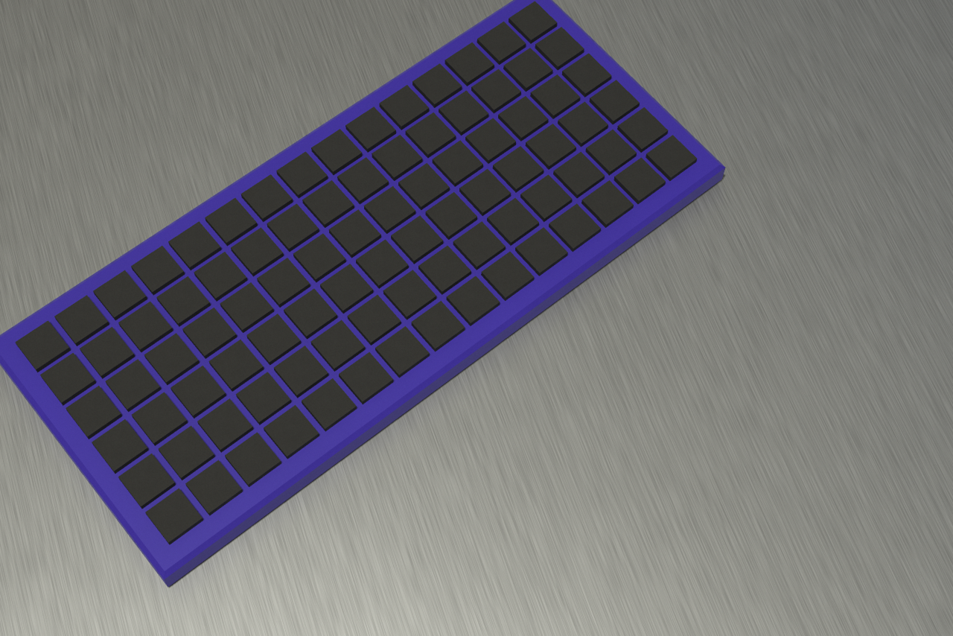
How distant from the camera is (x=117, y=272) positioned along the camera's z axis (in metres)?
0.662

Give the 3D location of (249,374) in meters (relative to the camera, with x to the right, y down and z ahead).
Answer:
(-0.093, 0.023, 0.639)

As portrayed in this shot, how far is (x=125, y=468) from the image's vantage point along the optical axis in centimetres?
62.3

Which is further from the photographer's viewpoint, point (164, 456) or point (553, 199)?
point (553, 199)

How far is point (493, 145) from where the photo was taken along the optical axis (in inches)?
27.23

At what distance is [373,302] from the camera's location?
655 mm

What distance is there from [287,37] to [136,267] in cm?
14.5

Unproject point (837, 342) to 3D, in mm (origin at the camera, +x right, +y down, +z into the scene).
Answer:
(155, 11, 671)

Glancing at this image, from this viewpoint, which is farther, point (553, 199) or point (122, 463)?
point (553, 199)

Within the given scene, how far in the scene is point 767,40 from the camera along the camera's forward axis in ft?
2.435

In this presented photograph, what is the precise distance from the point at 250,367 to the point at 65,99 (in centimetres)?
17.3

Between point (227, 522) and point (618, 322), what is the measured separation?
0.614 feet

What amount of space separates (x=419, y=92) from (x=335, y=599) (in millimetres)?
234

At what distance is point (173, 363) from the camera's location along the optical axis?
0.640 m

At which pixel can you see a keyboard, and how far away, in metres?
(349, 278), 0.660 metres

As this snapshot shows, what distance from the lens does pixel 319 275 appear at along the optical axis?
0.660 m

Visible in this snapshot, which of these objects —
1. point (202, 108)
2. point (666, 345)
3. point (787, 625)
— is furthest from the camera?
point (202, 108)

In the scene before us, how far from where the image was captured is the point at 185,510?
0.612 m
